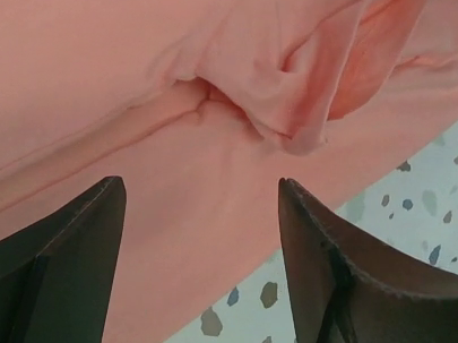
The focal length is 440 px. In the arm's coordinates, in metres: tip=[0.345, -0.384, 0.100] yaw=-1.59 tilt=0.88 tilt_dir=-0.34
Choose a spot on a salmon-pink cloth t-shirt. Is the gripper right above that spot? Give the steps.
Salmon-pink cloth t-shirt: pixel (202, 19)
Going straight down, the gripper lands at: (144, 156)
Error right in the image ≈ 0.030 m
Error up in the image ≈ 0.073 m
Image right, in the arm's axes = (cos(yaw), sin(yaw)) = (cos(-1.59), sin(-1.59)) = (-0.019, -1.000)
Image up, in the arm's axes = (-sin(yaw), cos(yaw)) = (1.000, -0.019)
Move = error right × image right + error up × image up = 0.030 × (-0.019, -1.000) + 0.073 × (1.000, -0.019) = (0.072, -0.031) m
Goal = tip + move = (0.345, -0.384) + (0.072, -0.031) = (0.417, -0.415) m
Distance to move = √(0.072² + (-0.031)²) = 0.078 m
Lined up (within 0.02 m)? 0.078 ≥ 0.02, so no
